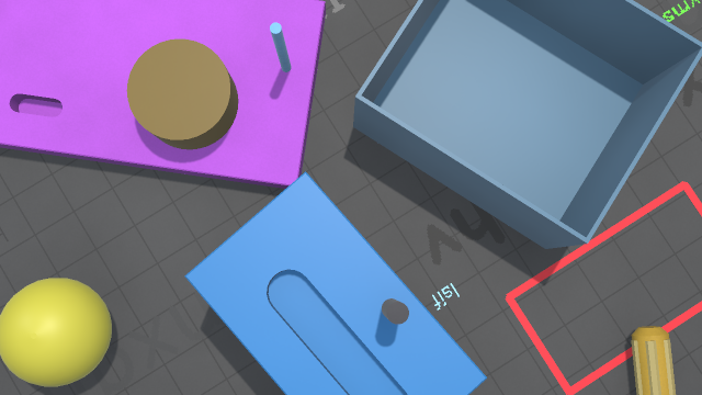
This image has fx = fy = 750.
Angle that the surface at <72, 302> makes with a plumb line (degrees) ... 39 degrees
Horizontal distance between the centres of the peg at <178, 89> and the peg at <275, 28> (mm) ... 43 millimeters
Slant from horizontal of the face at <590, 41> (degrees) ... 90 degrees
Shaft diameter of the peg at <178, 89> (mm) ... 41 millimeters
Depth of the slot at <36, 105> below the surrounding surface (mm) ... 9 millimeters
